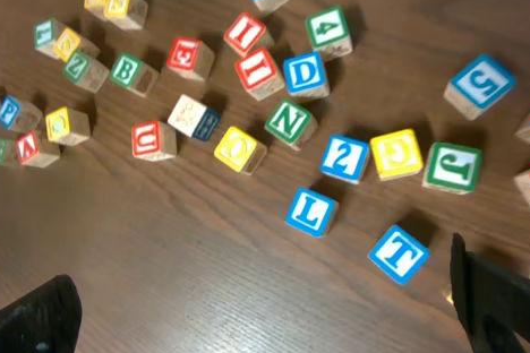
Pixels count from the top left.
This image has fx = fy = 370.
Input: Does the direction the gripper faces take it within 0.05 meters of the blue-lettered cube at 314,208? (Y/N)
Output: N
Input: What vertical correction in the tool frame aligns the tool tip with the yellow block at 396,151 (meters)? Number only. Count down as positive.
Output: +0.033
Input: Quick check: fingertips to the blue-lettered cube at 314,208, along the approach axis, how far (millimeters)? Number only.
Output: 167
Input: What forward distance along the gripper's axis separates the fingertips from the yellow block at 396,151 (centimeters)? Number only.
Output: 17.3
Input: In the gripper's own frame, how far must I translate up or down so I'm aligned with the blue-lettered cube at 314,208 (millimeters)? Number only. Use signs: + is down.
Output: +78
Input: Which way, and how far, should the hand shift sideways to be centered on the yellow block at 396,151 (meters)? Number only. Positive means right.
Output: +0.102
